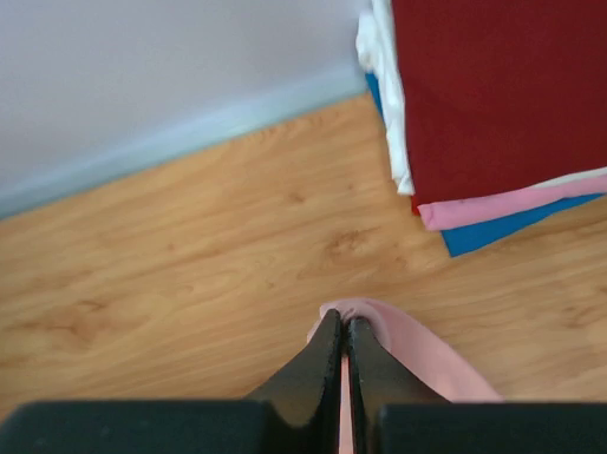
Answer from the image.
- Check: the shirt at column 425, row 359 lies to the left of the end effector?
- no
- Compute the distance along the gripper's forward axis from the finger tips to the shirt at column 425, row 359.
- About 4.8 inches.
